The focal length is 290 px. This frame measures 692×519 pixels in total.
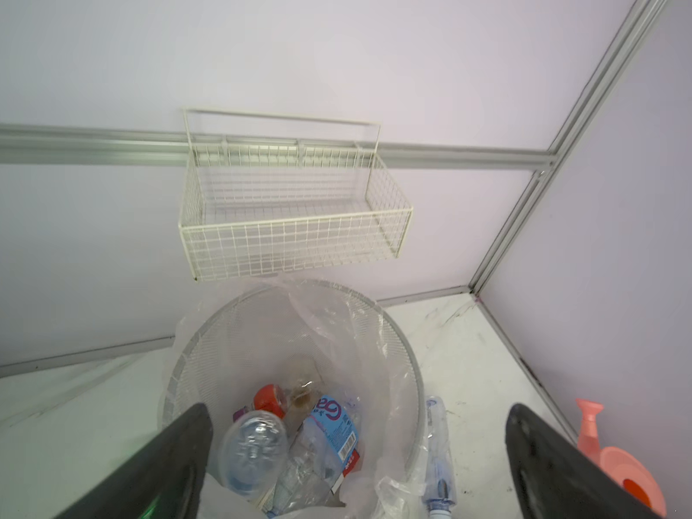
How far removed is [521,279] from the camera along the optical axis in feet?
2.433

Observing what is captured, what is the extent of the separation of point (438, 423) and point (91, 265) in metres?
0.634

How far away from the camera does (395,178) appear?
1.792ft

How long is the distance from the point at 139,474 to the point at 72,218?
503 millimetres

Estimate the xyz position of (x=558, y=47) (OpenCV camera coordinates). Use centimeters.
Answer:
(35.4, -32.9, 46.0)

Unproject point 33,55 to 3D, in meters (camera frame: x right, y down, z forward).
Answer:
(-0.314, -0.193, 0.310)

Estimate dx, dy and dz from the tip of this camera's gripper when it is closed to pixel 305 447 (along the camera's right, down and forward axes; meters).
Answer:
(-0.061, 0.199, 0.324)

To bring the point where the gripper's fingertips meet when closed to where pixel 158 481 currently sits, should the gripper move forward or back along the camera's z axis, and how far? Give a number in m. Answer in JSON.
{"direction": "back", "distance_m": 0.022}

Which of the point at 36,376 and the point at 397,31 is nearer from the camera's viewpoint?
the point at 397,31

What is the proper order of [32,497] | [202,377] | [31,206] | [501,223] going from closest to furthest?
[202,377] → [31,206] → [32,497] → [501,223]

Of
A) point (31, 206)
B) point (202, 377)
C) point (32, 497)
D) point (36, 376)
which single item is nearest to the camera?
point (202, 377)

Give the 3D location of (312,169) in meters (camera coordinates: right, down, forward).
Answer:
(-0.053, -0.136, 0.477)

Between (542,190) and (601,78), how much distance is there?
0.720 feet

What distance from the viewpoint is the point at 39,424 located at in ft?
1.628

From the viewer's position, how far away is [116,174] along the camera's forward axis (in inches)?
16.10

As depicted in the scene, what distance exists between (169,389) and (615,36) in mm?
820

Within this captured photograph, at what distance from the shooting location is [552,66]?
480 mm

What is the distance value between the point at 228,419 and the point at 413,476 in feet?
0.932

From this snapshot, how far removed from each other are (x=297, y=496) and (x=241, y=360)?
0.187 m

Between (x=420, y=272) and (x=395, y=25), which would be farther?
(x=420, y=272)

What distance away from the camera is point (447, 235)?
699mm

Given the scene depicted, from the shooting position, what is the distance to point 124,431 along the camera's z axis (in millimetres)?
504

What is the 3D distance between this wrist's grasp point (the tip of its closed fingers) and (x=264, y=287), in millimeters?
312

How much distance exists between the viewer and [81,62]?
1.058 feet

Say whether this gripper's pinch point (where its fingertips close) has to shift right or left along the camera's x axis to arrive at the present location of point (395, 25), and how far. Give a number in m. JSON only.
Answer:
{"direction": "right", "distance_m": 0.061}

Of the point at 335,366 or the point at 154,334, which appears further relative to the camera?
the point at 154,334

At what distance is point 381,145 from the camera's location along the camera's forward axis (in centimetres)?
48.5
